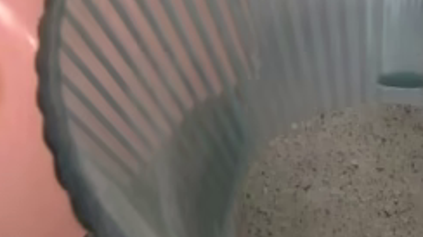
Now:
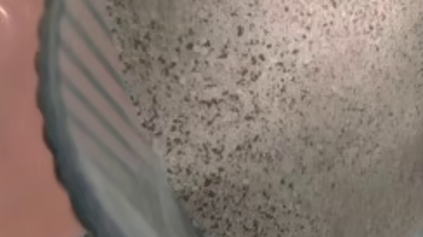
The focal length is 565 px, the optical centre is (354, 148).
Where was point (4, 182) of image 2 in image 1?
[14, 228]
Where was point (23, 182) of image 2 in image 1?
[31, 230]
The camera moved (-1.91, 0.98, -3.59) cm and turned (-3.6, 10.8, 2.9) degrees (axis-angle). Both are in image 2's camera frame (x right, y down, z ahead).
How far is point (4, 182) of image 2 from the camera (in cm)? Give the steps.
Match in image 1: (14, 228)
Lens distortion: too large to triangulate
Depth ≈ 19.4 cm
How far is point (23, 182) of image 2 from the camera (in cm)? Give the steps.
Match in image 1: (31, 230)
Lens distortion: small
With the camera's turn undone = (31, 230) rotated by (3.6, -10.8, -2.9) degrees = (-121, 224)
Disparity in x = -121 - 23 = -144 px
Pixels from centre = -121 - 354 = -475 px
Depth = (focal length × move right - pixels from centre × move ahead) / disparity = (565 × (-1.91) - (-475) × (-3.59)) / (-144) = (-1079.15 - 1705.25) / (-144) = -2784.4 / (-144) = 19.3 cm
